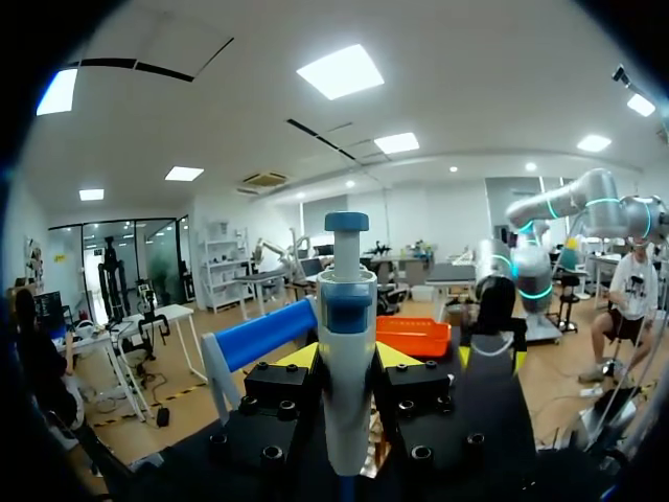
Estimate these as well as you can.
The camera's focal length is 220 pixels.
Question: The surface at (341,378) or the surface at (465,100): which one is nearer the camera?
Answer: surface at (341,378)

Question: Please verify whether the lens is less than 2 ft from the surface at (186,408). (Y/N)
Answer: N

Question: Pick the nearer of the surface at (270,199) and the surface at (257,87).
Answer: surface at (257,87)

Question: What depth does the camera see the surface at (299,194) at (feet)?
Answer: 17.5

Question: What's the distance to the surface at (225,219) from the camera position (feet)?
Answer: 15.2

